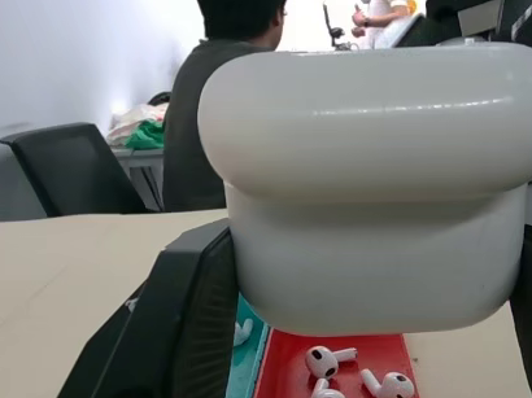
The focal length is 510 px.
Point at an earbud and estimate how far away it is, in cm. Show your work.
Pixel: (396, 389)
Endpoints: (365, 385), (414, 389)
Span in the image = √((414 - 365)² + (389 - 385)²) = 49 px
Real span ≈ 2.6 cm
Depth = focal length · real span / span in the image = 510 · 2.6 / 49 = 27.1 cm
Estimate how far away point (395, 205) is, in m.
0.083
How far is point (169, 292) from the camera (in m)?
0.070
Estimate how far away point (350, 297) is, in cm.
8.7
